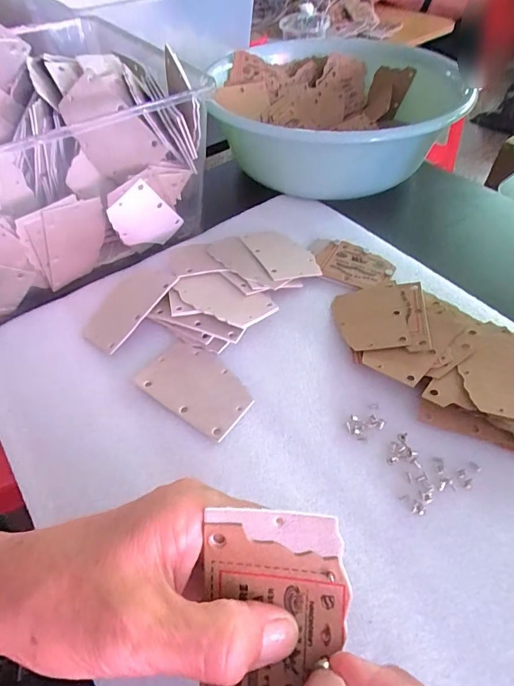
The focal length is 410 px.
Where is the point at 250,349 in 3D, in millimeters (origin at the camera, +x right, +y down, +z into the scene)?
(-5, 5, 327)

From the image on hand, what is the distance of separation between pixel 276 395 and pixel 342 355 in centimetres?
6.2

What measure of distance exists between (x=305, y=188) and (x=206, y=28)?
476 millimetres

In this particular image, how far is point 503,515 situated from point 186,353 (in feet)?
0.786

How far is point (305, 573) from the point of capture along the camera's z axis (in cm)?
15.3

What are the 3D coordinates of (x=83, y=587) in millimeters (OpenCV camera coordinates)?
(-59, 83, 139)

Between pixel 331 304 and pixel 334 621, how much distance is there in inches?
9.79

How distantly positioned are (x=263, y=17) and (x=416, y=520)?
125.8cm

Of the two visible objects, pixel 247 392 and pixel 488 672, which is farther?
pixel 247 392

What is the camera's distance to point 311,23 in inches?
35.57

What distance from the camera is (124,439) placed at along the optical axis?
11.27 inches

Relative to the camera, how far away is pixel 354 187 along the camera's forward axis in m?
0.435

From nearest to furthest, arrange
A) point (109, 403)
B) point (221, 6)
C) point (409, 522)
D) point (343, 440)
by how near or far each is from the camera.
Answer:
point (409, 522), point (343, 440), point (109, 403), point (221, 6)

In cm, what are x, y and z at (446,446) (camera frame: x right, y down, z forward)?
(12.5, 6.8, 26.8)

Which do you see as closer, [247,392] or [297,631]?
[297,631]

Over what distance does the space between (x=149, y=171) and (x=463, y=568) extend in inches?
14.40

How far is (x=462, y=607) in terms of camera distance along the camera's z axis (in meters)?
0.214

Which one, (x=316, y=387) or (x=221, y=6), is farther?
(x=221, y=6)

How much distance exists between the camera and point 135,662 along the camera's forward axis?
0.128 metres

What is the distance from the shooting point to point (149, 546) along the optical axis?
0.148 meters

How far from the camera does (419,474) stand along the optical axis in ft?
0.841

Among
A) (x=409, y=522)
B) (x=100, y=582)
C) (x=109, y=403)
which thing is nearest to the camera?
(x=100, y=582)

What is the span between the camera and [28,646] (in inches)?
5.23
